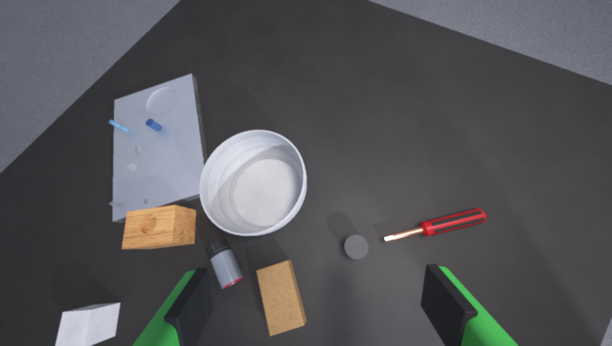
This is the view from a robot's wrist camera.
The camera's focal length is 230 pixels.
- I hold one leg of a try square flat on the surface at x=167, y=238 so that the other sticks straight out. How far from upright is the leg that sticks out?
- 1°
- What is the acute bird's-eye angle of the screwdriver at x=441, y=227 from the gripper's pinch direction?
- 13°
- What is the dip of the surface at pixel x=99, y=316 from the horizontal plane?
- 90°
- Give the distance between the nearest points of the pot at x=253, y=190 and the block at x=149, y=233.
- 45 mm
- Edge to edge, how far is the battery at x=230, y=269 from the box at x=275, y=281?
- 19 mm
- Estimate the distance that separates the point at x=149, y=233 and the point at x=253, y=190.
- 129 mm
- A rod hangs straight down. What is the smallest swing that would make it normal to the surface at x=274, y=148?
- 74°
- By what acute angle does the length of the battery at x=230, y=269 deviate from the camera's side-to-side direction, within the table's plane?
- 59°
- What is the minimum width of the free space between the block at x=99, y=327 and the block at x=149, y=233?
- 70 mm
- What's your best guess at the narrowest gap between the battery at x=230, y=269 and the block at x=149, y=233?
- 29 mm
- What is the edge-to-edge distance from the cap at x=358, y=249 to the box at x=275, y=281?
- 66 mm
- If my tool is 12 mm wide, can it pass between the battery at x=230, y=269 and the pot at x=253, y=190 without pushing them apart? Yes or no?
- yes
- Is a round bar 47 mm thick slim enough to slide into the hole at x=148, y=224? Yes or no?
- no
